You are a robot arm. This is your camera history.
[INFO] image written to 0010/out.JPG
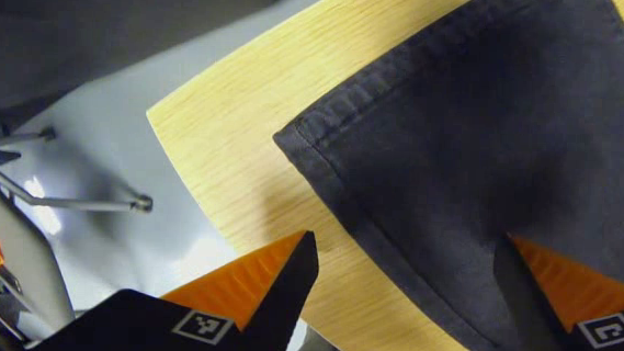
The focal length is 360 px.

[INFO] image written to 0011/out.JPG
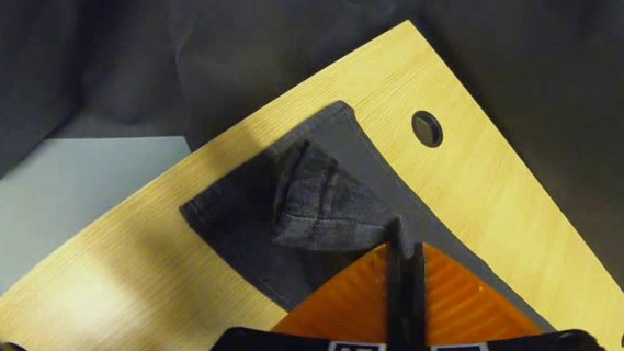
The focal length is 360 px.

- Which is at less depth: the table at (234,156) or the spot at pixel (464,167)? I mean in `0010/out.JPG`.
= spot at pixel (464,167)
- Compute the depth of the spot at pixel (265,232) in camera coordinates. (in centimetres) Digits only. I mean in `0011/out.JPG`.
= 31
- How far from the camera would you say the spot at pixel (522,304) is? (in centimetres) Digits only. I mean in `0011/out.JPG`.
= 44
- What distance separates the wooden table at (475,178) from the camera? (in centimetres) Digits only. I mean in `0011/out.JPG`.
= 47
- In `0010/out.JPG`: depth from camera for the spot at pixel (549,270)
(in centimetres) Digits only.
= 11
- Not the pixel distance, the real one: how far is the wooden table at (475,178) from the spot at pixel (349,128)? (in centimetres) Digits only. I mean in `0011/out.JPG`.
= 22
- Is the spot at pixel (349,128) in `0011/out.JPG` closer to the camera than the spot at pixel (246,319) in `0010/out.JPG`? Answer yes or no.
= no
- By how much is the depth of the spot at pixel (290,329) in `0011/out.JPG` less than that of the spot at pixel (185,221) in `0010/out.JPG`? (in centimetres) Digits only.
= 103
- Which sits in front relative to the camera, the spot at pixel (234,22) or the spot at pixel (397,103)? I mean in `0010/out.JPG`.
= spot at pixel (397,103)
